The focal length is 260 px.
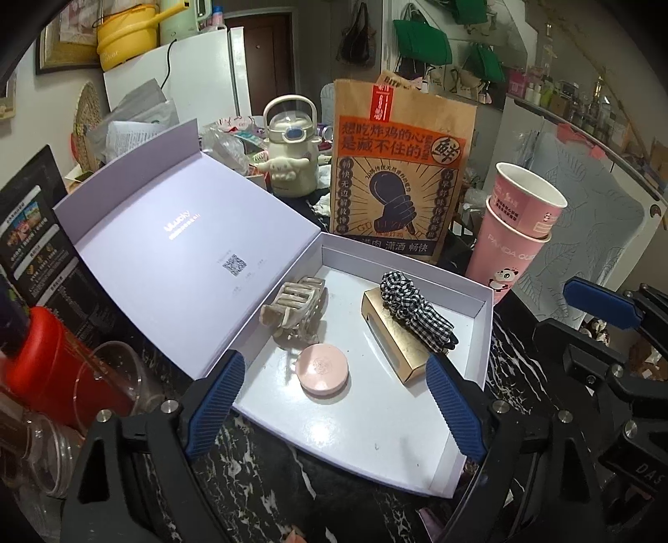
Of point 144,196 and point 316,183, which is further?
point 316,183

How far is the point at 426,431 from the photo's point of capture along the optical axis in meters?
0.205

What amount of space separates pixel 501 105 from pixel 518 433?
2679 millimetres

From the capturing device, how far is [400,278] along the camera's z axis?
9.54 inches

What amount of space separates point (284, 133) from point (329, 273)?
0.821 feet

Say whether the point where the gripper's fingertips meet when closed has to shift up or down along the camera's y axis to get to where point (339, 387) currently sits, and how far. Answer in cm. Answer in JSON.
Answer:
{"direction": "down", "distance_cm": 6.3}

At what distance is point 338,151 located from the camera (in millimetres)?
239

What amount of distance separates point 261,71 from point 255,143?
3257 millimetres

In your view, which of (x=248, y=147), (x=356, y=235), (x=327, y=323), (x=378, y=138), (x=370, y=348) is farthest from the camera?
(x=248, y=147)

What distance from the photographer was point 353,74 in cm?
172.2

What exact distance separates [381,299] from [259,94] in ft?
12.373

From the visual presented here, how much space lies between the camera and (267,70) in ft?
8.347

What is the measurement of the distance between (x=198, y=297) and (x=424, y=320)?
206 millimetres

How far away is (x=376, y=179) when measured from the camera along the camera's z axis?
265mm

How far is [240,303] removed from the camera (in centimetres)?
23.0

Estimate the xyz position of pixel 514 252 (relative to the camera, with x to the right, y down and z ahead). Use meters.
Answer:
(0.187, -0.031, 0.217)

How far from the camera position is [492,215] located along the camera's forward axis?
0.732 ft

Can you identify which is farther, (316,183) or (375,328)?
(316,183)

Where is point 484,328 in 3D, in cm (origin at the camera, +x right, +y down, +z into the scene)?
(16.1, 4.8, 23.6)

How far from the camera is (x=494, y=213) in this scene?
22.1 cm

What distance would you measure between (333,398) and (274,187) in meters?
0.377

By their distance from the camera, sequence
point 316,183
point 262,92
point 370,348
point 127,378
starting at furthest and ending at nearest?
point 262,92, point 316,183, point 370,348, point 127,378

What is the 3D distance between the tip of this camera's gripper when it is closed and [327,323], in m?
0.160

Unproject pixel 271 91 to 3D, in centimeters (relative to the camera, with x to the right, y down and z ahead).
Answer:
(-86.3, -268.3, 279.4)

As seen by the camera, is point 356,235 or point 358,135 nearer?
point 358,135

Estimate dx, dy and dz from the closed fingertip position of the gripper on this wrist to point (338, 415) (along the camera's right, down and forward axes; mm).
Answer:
(6, 91, 90)

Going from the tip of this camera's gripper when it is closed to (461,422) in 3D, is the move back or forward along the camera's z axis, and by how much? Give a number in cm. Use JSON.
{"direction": "back", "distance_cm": 5.8}
